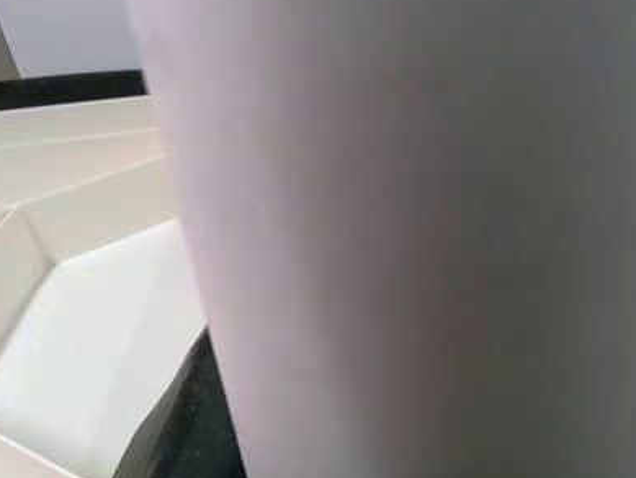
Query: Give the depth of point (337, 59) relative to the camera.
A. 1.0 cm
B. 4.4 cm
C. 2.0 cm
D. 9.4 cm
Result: B.
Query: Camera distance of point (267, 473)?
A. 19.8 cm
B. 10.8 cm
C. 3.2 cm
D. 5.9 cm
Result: D.
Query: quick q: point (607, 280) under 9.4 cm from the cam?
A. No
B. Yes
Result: B.
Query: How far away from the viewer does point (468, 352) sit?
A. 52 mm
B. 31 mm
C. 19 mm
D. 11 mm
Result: A.
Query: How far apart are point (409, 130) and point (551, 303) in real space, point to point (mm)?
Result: 18 mm
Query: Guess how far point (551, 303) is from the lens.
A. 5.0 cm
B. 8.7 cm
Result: A.
